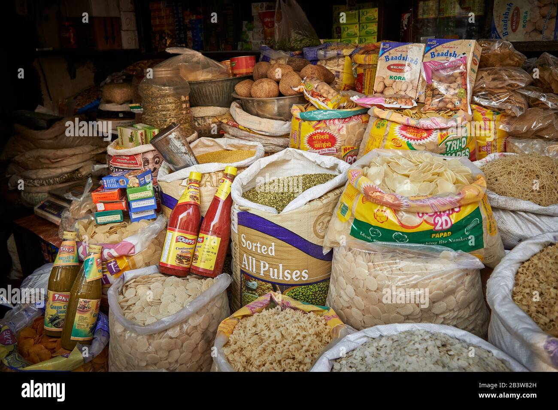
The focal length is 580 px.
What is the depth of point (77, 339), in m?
1.62
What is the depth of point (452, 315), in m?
1.46
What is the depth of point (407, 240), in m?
1.47
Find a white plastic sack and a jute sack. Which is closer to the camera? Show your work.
White plastic sack: pixel (399, 328), depth: about 138.8 cm
Jute sack: pixel (284, 231), depth: about 162.0 cm
Compare the depths: 138.8 < 162.0
Closer: white plastic sack
